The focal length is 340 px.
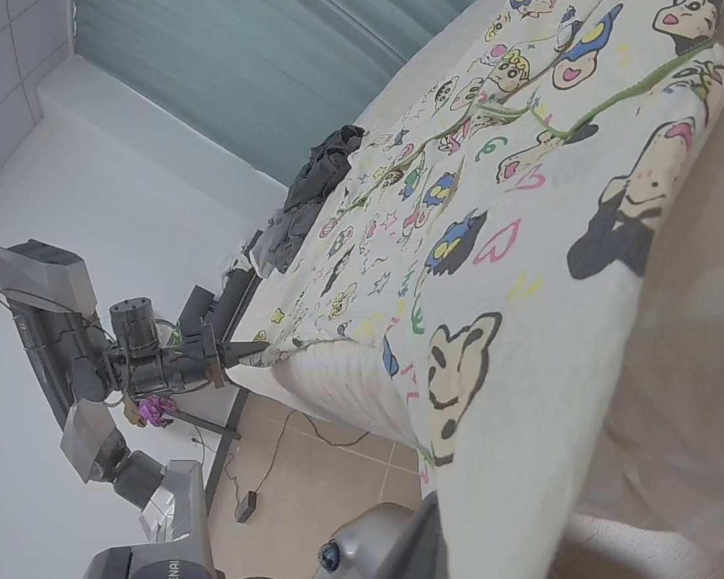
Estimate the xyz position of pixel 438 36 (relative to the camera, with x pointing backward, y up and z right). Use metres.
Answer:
(-1.173, 1.010, 0.246)

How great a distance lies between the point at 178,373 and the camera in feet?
1.758

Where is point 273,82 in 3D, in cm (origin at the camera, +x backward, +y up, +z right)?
(-205.3, 129.8, -61.1)

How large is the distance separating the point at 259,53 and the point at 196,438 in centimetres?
269.5

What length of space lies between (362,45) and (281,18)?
48.2cm

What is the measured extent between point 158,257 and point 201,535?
2.716m

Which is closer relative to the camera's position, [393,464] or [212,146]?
[393,464]

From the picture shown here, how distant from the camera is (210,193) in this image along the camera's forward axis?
2767 millimetres

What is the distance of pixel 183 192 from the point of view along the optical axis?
8.790 feet

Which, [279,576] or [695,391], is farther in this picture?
[279,576]

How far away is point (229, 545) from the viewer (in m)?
1.684

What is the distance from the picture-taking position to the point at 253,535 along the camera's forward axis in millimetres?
1458

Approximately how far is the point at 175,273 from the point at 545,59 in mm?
2904

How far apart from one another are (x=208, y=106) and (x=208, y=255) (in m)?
1.127

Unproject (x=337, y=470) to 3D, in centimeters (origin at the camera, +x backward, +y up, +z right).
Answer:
(-108.7, -59.9, -10.4)

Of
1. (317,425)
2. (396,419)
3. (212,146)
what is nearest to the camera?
(396,419)

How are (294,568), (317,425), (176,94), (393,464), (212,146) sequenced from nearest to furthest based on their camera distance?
(393,464), (294,568), (317,425), (176,94), (212,146)

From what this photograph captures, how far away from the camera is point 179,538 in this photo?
0.316m

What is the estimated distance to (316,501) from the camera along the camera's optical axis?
3.645 ft

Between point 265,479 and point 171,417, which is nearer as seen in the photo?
point 265,479

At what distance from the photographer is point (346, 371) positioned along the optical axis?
28.5 cm

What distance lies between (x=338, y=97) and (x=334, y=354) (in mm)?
2090

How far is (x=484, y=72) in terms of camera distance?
32.5cm
